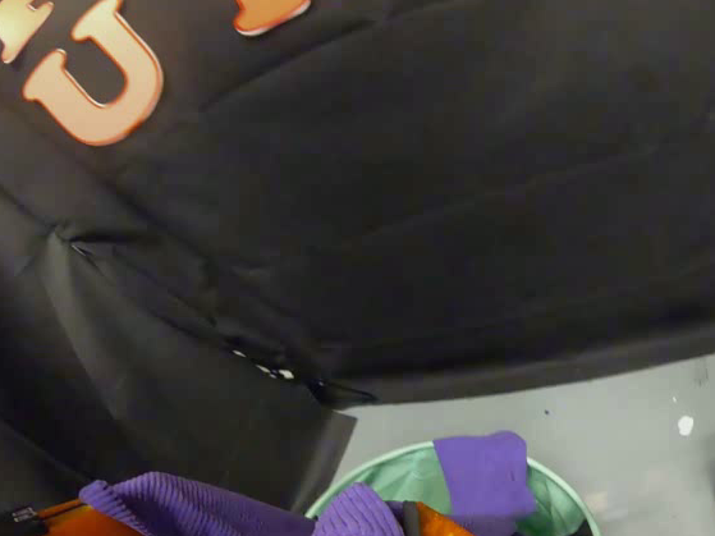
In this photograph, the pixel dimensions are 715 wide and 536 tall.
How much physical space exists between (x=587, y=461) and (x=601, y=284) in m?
0.532

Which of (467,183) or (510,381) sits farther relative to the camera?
(510,381)

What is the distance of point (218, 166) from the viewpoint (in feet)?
2.398

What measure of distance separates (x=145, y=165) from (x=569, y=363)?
1.205 meters

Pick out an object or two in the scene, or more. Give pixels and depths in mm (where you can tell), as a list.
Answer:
- floor [652,403]: 872 mm
- purple garment [216,527]

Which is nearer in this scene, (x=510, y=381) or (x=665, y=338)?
(x=665, y=338)

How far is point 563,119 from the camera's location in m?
0.601

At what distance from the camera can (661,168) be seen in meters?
0.616

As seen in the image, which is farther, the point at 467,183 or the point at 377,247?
the point at 377,247

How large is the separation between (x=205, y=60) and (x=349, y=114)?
0.272 m

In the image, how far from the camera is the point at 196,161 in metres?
0.724

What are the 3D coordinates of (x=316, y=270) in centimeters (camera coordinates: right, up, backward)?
(-9.0, -0.5, -90.6)

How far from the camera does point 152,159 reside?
28.23 inches

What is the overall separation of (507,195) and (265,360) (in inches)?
33.13

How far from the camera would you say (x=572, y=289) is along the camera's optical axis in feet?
2.811

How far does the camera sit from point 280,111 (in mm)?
647

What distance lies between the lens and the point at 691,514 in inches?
21.85

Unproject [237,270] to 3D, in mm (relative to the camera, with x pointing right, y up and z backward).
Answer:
(-279, 0, -933)
